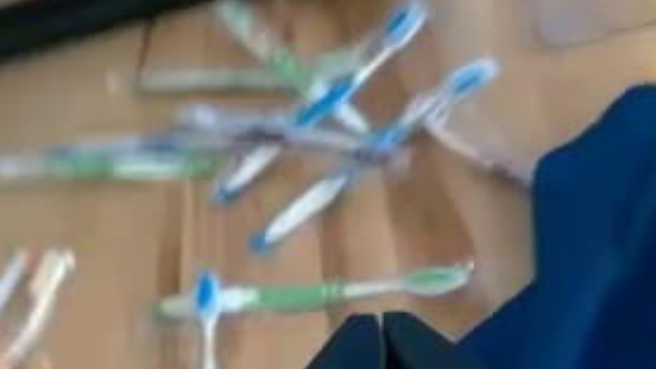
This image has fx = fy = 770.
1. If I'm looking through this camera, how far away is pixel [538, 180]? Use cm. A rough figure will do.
43
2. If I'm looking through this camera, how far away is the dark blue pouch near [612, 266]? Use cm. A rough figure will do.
36
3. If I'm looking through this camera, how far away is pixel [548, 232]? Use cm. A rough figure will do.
40
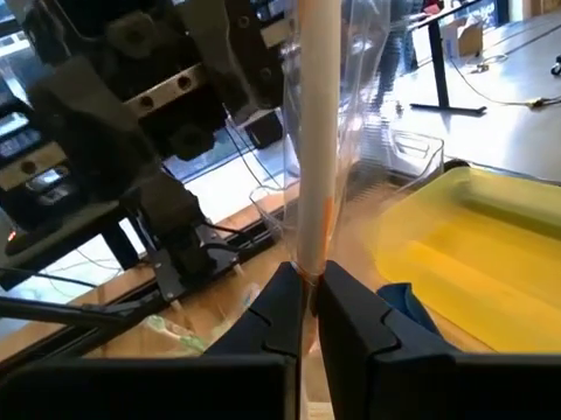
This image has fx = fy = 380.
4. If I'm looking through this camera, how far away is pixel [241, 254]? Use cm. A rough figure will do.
61
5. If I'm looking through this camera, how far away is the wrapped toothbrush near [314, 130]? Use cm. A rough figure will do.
8
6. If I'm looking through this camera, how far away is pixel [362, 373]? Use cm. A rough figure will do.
6
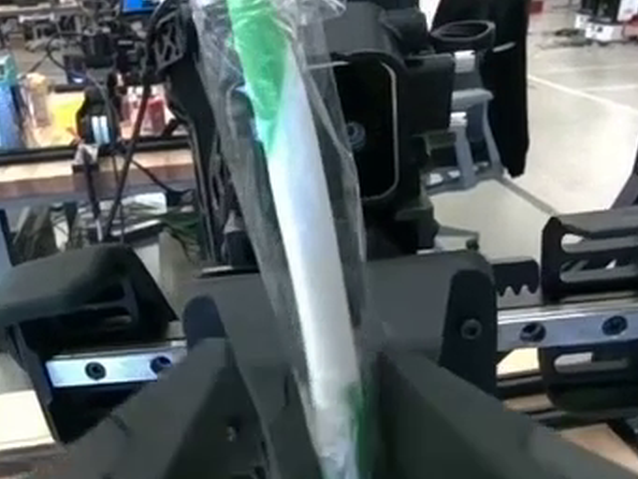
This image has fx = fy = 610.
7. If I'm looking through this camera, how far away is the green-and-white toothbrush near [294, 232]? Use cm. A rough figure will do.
10
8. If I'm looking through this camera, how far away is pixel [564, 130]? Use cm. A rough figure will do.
451
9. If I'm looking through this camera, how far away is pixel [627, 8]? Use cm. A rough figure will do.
628
